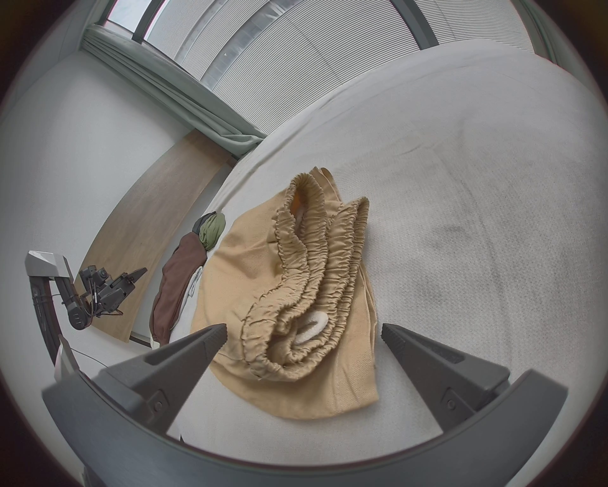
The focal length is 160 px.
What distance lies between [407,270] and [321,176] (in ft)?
0.484

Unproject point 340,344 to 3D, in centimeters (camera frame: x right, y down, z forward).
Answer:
(2.5, 6.6, 9.6)

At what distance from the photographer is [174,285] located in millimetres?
394

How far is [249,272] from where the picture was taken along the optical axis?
0.566 ft

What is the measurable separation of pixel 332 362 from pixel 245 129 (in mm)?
1384

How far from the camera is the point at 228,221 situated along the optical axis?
0.461m

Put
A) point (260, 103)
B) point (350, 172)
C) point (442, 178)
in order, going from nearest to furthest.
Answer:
1. point (442, 178)
2. point (350, 172)
3. point (260, 103)

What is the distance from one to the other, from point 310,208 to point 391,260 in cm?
7.5

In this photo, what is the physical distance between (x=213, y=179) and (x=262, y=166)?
786 millimetres

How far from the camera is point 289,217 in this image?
0.402 feet

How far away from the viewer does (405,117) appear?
177 mm

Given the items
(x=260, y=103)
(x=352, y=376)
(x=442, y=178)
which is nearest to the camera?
(x=352, y=376)

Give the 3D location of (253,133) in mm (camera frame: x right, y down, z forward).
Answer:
(-369, -824, 1051)

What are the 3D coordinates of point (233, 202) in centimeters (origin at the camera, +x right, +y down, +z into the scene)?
(-24.1, -14.5, 53.1)

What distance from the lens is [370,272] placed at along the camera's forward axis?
0.376ft

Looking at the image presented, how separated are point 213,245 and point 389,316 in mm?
469

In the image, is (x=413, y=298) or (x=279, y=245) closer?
(x=413, y=298)

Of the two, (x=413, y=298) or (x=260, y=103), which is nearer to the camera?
(x=413, y=298)

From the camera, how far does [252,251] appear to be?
0.175m

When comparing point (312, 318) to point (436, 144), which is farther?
point (436, 144)

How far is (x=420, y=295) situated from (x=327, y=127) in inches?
15.90

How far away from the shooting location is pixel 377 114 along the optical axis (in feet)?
0.752

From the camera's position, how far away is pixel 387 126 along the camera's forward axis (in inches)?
7.59
